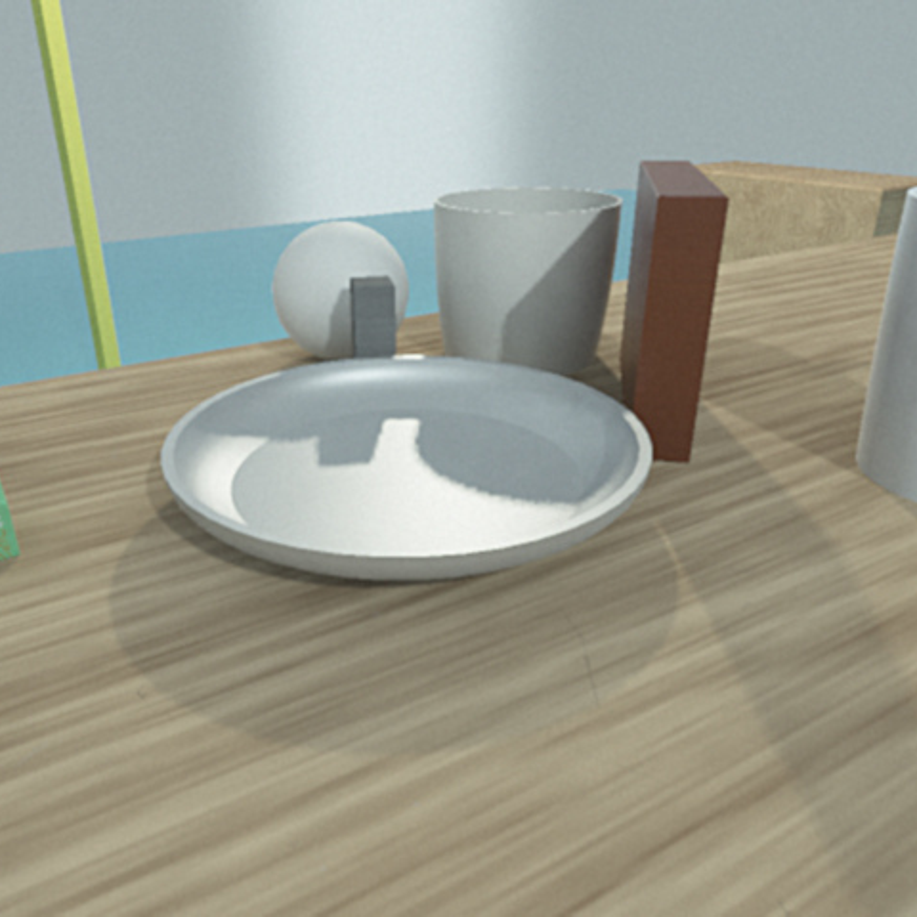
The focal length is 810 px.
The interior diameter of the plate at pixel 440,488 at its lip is 0.166m.
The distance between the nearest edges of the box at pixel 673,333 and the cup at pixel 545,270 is 0.006m.
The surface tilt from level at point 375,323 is 90 deg.
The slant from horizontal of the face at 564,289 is 87 deg.
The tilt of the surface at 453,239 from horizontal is 89 deg.
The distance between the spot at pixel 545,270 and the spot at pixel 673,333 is 0.101m.
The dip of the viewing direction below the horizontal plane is 25 deg.
